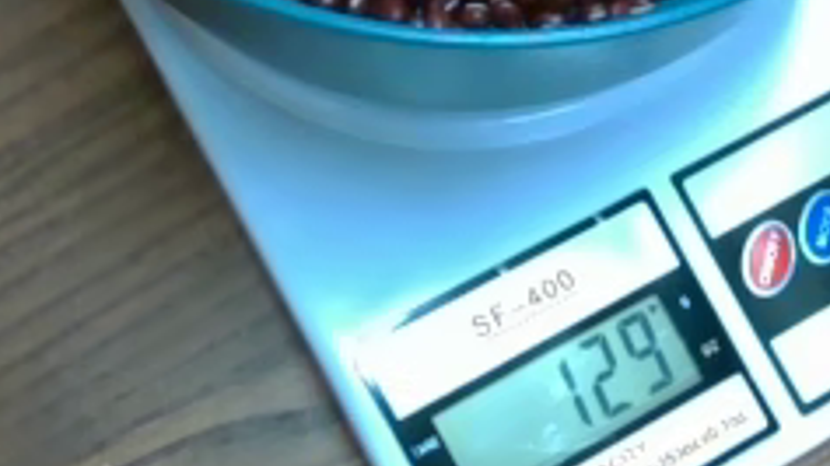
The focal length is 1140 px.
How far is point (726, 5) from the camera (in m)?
0.152
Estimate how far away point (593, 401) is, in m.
0.224
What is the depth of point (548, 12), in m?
0.208
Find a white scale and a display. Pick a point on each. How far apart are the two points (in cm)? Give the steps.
White scale: pixel (625, 285), depth ≈ 22.7 cm
Display: pixel (565, 404), depth ≈ 22.3 cm
Offset in the image plane ≈ 2.6 cm
Depth offset = 22.7 - 22.3 = 0.4 cm
Straight-line distance = √(offset in the image plane² + depth offset²) = √(2.6² + 0.4²) = 2.6 cm
